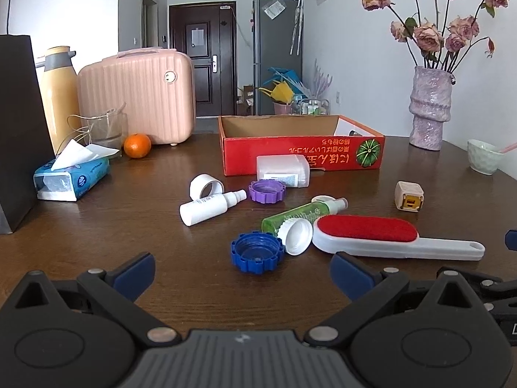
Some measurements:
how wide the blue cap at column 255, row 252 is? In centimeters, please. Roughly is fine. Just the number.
5
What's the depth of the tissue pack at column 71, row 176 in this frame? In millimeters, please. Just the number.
392
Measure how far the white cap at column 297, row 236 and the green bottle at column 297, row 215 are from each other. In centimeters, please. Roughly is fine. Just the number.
3
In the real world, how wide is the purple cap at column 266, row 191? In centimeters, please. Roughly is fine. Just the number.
5
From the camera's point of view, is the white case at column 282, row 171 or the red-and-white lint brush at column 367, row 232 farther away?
white case
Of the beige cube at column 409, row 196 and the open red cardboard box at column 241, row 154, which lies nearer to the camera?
beige cube
